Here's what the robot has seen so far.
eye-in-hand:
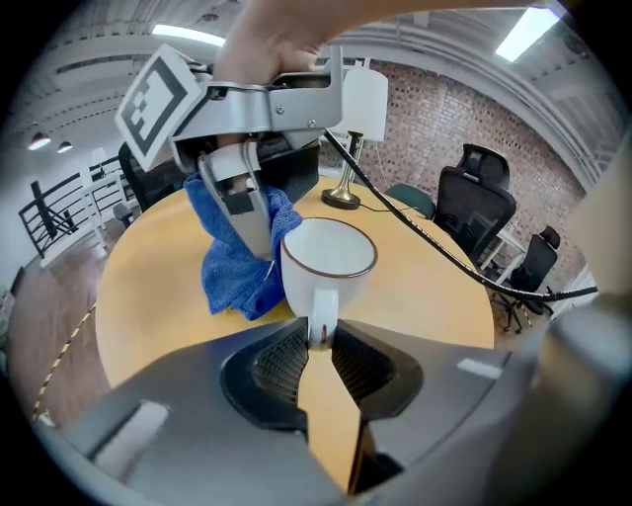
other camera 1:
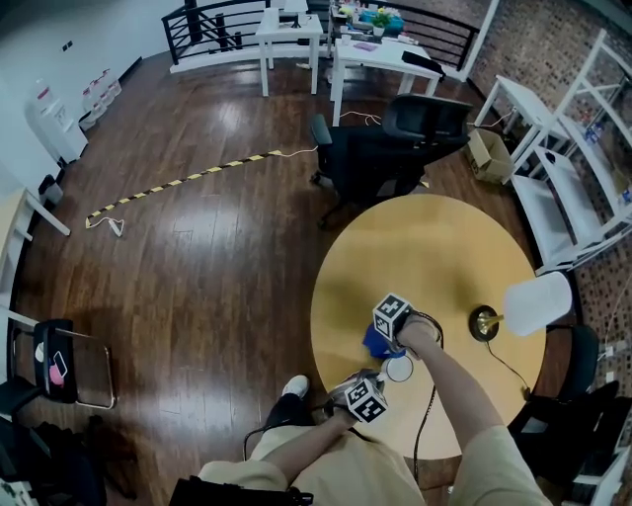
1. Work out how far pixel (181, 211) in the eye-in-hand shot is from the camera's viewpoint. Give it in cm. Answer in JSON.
{"answer_cm": 29.2}
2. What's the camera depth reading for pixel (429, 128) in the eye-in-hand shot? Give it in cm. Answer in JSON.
{"answer_cm": 131.7}
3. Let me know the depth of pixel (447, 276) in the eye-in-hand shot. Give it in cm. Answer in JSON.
{"answer_cm": 26.1}
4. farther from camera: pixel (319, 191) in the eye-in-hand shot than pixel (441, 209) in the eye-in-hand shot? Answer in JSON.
{"answer": false}
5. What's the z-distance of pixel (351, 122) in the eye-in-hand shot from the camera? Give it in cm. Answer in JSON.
{"answer_cm": 28.7}
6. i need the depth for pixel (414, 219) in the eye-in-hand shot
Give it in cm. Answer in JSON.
{"answer_cm": 48.8}
